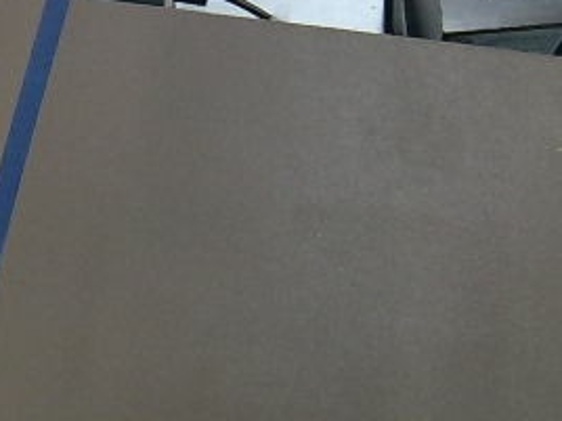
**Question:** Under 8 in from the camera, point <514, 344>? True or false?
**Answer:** false

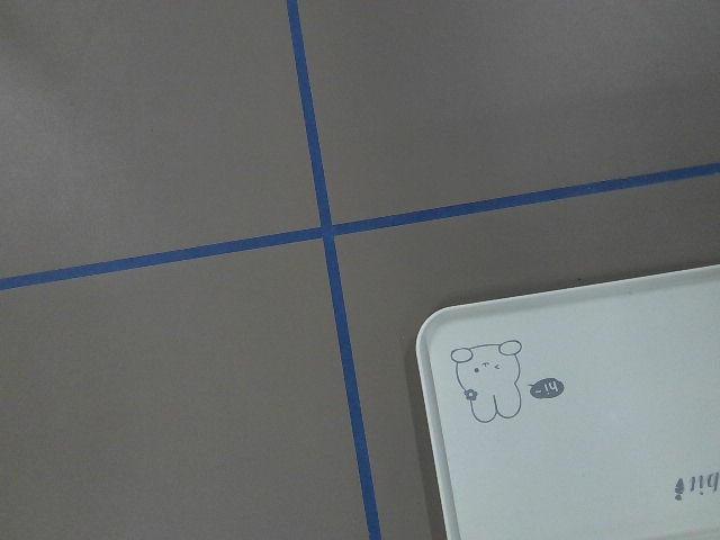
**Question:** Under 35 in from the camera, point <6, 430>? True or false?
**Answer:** true

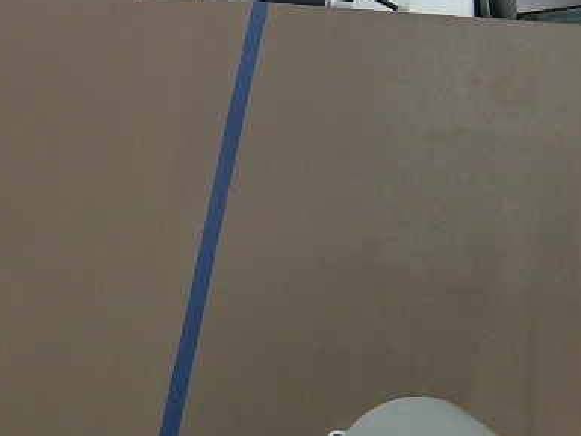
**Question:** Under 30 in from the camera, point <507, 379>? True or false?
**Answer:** true

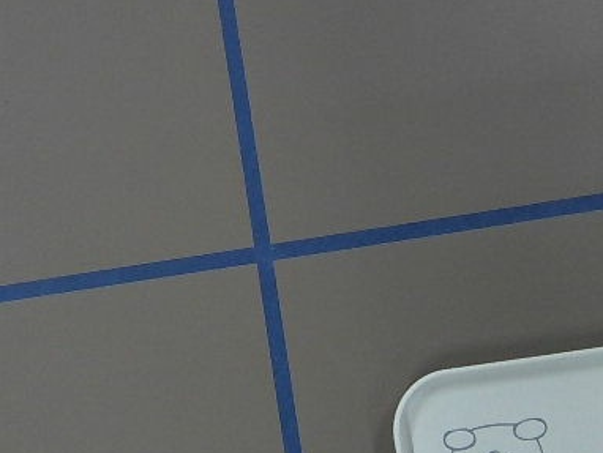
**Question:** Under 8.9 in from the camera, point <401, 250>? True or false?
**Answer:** false

